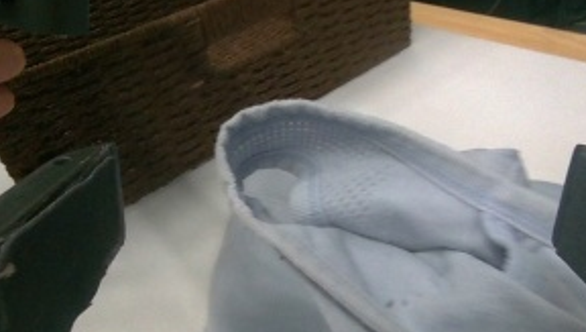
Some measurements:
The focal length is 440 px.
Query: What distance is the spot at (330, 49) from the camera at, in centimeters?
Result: about 38.9 centimeters
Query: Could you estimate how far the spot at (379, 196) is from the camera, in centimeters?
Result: about 16.3 centimeters
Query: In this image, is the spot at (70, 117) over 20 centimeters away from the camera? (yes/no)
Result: yes
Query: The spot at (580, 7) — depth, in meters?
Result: about 1.642 meters
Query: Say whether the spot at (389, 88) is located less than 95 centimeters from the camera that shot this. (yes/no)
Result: yes
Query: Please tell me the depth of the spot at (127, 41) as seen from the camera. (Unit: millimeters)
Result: about 276 millimeters
